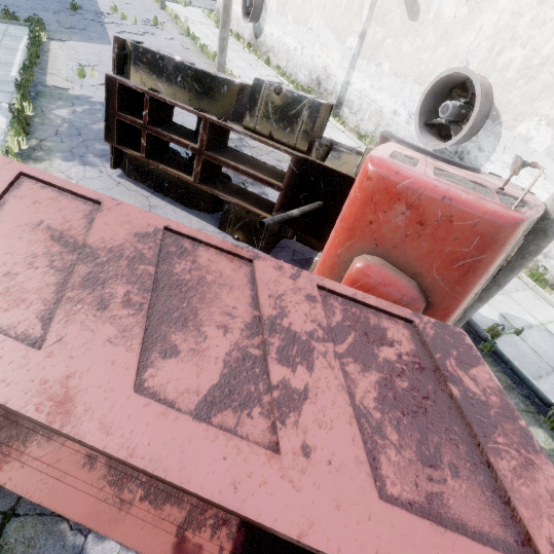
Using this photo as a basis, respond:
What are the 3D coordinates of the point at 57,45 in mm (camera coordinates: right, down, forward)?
(-9955, -10398, 14672)

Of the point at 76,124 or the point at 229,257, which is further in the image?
the point at 76,124

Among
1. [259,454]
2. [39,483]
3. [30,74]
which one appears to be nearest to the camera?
[259,454]

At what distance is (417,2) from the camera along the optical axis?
1187cm

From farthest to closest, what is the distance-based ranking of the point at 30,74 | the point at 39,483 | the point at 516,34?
the point at 30,74
the point at 516,34
the point at 39,483

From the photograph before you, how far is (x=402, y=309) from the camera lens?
2207 mm

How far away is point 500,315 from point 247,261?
25.0 feet

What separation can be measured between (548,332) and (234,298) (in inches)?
343

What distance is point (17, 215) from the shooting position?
2.02 metres

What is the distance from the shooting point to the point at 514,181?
976 centimetres

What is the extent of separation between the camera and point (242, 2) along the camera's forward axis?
22.3 m

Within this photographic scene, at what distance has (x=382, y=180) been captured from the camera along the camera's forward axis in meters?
3.78

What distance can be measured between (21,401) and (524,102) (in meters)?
12.3

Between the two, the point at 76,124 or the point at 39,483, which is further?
the point at 76,124

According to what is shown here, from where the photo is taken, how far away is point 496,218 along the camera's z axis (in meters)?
3.54

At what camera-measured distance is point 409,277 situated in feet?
13.4

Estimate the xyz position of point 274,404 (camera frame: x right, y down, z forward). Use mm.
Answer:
(-13, 592, 1500)

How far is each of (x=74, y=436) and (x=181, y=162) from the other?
7.60m

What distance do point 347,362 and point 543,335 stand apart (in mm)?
8076

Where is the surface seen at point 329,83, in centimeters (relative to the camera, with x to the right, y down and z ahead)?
(247, -927, 1641)

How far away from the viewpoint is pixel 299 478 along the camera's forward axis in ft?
4.26

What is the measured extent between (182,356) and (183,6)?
130 ft

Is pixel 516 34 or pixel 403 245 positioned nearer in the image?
pixel 403 245
